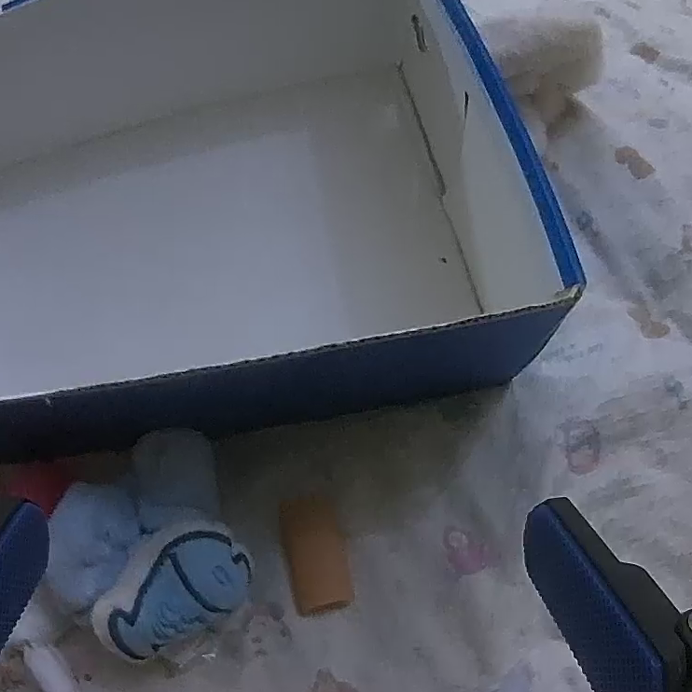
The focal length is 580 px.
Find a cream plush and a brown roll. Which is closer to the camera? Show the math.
Cream plush: at (555, 67), depth ≈ 29.7 cm
Brown roll: at (314, 557), depth ≈ 22.8 cm
Comparison: 22.8 < 29.7
Answer: brown roll
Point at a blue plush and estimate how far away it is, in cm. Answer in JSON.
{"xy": [163, 580], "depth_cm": 18.7}
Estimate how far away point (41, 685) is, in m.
0.21
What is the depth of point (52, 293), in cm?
32.6
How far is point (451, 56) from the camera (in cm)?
22.6
